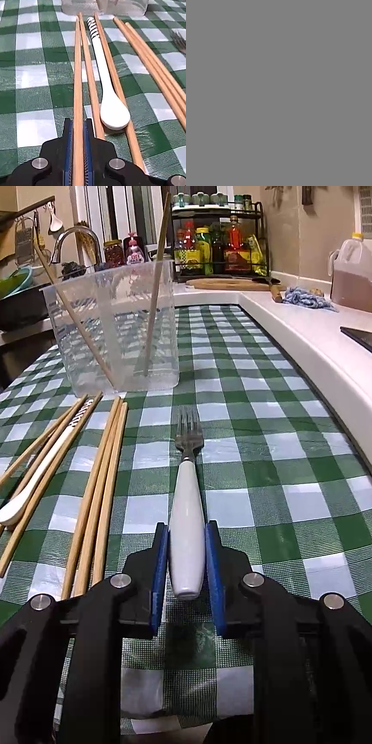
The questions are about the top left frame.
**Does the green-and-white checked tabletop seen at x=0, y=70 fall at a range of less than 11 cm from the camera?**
Nope

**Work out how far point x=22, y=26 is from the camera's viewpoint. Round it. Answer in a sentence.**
That's 24 cm.

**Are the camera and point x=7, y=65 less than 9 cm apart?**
Nope

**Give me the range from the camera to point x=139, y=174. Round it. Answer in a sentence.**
It's roughly 7 cm from the lens.

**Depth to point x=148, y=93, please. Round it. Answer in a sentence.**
Its depth is about 19 cm.

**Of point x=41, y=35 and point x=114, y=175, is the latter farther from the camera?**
Nope

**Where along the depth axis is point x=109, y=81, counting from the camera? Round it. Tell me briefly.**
Roughly 19 cm.

